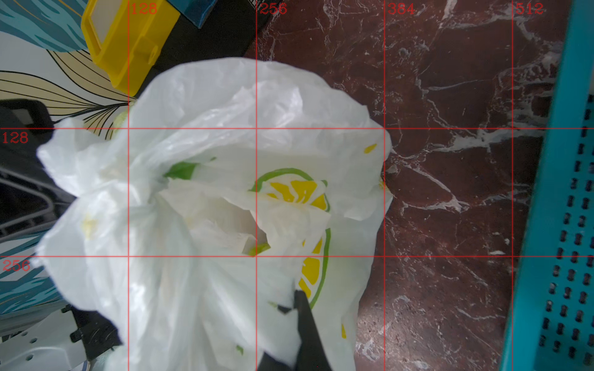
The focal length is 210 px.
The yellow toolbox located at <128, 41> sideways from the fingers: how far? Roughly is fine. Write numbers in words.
Left two hundred thirty-one millimetres.
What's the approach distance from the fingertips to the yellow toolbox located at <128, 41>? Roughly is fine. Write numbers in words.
Two hundred seventy-eight millimetres.
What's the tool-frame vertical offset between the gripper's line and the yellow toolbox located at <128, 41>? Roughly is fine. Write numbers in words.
Up one hundred twenty-three millimetres.
